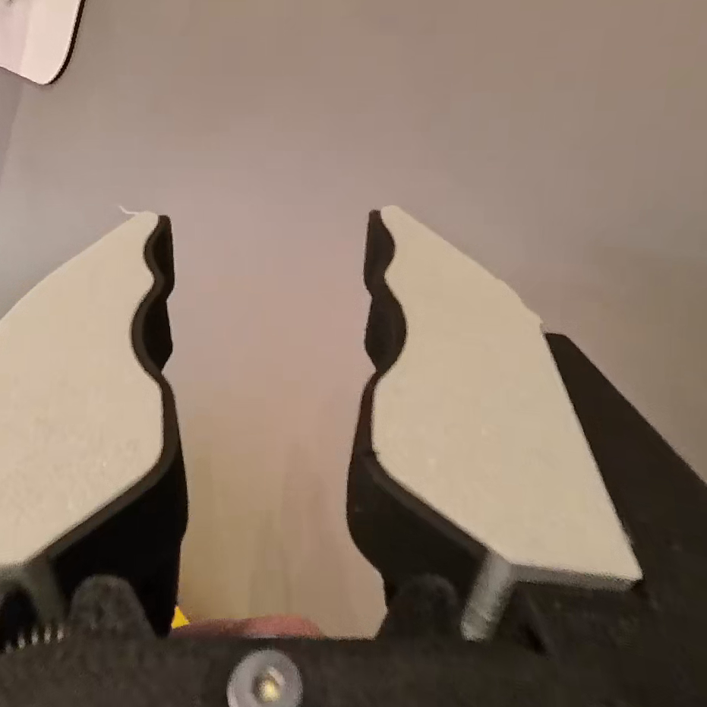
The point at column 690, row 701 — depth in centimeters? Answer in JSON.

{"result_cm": 6.1}

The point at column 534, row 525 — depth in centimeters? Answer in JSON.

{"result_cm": 7.2}

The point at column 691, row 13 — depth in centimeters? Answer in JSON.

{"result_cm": 15.6}

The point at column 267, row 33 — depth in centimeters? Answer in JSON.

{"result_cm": 24.0}

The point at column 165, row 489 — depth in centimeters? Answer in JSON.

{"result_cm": 7.2}

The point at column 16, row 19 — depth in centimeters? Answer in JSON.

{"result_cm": 37.1}

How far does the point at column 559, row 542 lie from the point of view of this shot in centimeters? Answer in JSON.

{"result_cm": 7.1}

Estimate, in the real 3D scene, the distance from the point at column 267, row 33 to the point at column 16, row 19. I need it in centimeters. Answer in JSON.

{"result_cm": 26.0}

